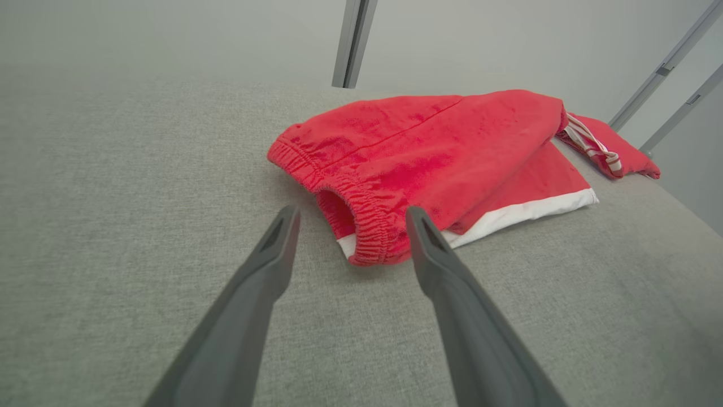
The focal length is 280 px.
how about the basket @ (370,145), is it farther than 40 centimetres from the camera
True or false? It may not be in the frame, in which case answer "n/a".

n/a

Are the camera and the garment @ (441,146) more than 10 centimetres apart? True or false? It may not be in the frame, in which case answer "n/a".

true

